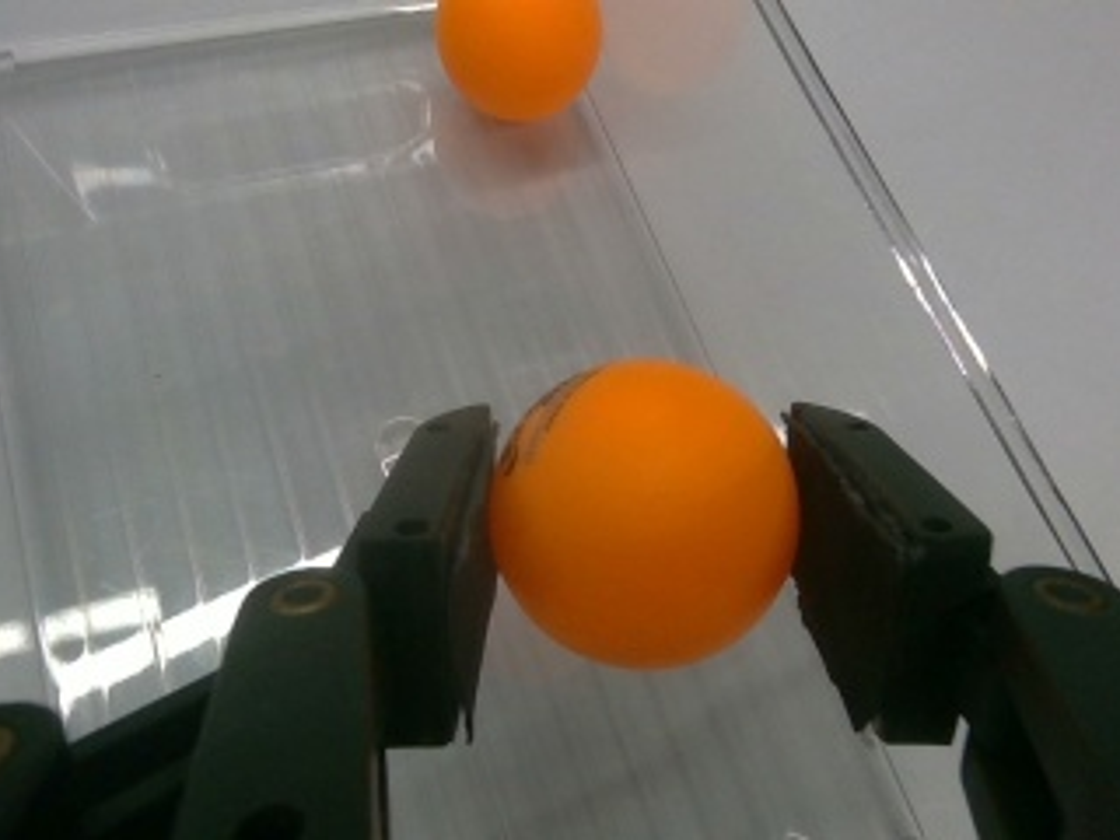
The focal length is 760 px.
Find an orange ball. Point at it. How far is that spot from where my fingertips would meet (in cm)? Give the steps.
Where the fingertips would meet: pixel (631, 470), depth ≈ 11.4 cm
Orange ball: pixel (642, 495), depth ≈ 8.2 cm
Ahead = object depth - fingertip depth = 8.2 - 11.4 = -3.2 cm
Right of the fingertips ≈ -0.1 cm
Down from the fingertips ≈ 0.1 cm
Distance = √(ahead² + right² + down²) = √((-3.2)² + (-0.1)² + 0.1²) = 3.2 cm
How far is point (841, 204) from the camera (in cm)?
21.6
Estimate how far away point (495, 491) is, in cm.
9.3
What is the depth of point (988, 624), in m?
0.070
